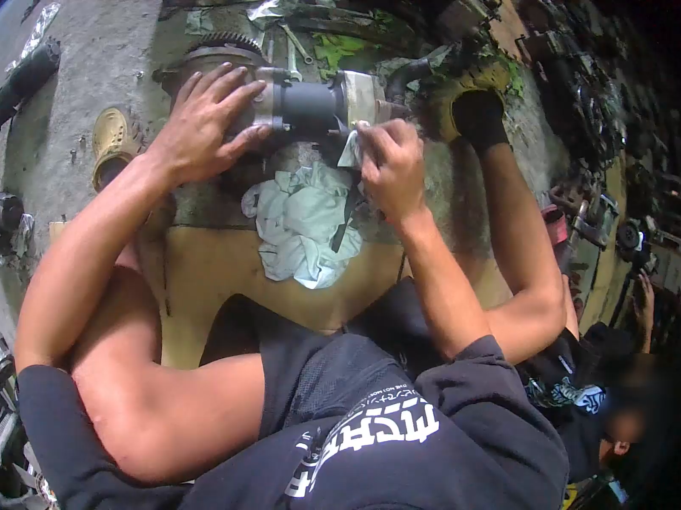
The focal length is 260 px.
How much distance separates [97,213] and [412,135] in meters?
0.358

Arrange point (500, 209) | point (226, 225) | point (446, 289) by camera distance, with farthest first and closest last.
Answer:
point (226, 225) → point (500, 209) → point (446, 289)

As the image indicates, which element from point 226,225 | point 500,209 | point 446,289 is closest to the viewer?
point 446,289

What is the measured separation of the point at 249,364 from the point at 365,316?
27.1 cm

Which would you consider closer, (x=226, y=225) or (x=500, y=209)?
(x=500, y=209)

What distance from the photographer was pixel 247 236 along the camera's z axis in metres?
0.458

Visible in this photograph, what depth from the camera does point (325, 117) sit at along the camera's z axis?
366 mm

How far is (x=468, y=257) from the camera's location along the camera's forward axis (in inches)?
22.89

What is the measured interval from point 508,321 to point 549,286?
0.099 meters

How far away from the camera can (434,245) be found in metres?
0.318

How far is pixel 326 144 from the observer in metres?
0.393

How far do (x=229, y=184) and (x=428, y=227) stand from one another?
34.2cm

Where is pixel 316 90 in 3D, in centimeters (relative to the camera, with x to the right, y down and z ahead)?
(-2.9, -24.8, 33.6)

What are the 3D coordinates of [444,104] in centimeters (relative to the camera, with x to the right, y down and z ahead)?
(19.5, -26.9, 38.9)

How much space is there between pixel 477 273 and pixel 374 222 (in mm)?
327

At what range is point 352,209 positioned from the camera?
18.50 inches

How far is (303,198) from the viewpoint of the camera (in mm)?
430

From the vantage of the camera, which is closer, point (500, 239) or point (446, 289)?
point (446, 289)

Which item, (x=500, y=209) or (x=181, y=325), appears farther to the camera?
(x=181, y=325)

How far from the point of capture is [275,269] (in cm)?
46.2

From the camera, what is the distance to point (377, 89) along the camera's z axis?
0.330 metres

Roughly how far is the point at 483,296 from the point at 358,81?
0.571 meters

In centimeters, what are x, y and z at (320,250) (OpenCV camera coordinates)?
(-3.6, -0.8, 46.7)
